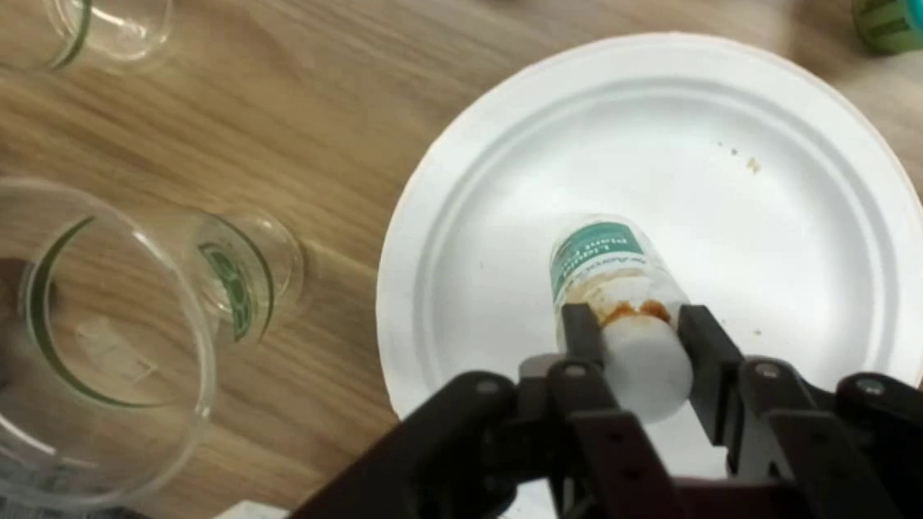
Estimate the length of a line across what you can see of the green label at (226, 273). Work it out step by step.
Physical size ≈ 3.0 cm
Edges: (214, 243), (248, 328)
Size in the image = √((248 − 214)² + (328 − 243)²) = 92 px
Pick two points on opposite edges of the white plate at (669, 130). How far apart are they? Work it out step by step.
Physical size ≈ 20.1 cm
Edges: (387, 234), (918, 200)
Size in the image = √((918 − 387)² + (234 − 200)²) = 532 px
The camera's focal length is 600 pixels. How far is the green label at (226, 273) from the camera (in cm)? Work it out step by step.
Distance from the camera = focal length × physical size ÷ size in the image = 600 × 3.0 ÷ 92 = 19.6 cm
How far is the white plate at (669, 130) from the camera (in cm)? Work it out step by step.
Distance from the camera = focal length × physical size ÷ size in the image = 600 × 20.1 ÷ 532 = 22.7 cm
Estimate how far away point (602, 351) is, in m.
0.148
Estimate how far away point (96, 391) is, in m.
0.209
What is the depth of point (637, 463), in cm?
9.1
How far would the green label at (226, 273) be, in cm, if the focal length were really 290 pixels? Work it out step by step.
Distance from the camera = focal length × physical size ÷ size in the image = 290 × 3.0 ÷ 92 = 9.5 cm
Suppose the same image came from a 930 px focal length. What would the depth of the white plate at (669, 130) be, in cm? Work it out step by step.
Distance from the camera = focal length × physical size ÷ size in the image = 930 × 20.1 ÷ 532 = 35.1 cm
